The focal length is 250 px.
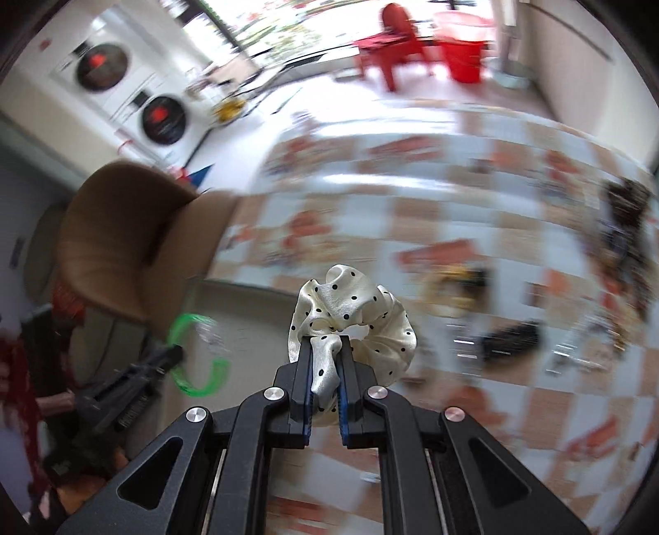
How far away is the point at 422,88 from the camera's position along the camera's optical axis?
110.7cm

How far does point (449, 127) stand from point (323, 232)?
0.828 ft

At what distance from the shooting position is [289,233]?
0.35 m

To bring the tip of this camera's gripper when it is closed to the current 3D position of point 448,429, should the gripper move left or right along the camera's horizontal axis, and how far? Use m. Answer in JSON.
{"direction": "right", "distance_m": 0.035}

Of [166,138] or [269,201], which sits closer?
[269,201]

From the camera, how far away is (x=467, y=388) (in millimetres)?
201

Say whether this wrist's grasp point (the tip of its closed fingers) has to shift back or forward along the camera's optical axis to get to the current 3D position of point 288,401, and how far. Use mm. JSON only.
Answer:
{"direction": "back", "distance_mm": 52}

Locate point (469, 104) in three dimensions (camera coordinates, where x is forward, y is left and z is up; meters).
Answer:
(0.286, -0.240, 0.288)

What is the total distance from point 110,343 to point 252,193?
127.3 centimetres

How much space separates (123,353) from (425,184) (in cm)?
158.2

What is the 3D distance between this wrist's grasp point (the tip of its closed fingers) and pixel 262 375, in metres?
0.19

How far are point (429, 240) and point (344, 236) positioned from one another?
10.5 cm

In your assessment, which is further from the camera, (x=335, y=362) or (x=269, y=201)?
(x=269, y=201)

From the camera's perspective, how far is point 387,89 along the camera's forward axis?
119.1 centimetres

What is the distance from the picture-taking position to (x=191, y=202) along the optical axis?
739 mm

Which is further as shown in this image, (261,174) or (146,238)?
(146,238)

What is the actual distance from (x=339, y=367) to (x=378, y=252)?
0.21 meters

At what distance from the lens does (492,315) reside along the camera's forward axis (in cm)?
21.3

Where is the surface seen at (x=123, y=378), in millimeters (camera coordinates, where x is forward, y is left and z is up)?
(181, 201, -98)

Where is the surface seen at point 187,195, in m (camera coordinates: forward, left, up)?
(0.728, 0.455, 0.288)

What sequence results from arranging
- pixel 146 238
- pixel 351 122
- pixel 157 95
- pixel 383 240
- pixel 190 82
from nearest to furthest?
pixel 383 240 < pixel 351 122 < pixel 146 238 < pixel 157 95 < pixel 190 82

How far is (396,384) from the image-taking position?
232 mm

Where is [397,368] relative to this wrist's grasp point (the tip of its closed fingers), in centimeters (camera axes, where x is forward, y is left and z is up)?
(0.3, -4.1, -1.3)

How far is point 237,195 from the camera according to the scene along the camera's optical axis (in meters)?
0.65

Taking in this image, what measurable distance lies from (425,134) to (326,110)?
21.1 cm

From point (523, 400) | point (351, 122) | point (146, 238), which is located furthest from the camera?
point (146, 238)

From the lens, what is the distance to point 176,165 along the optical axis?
1778mm
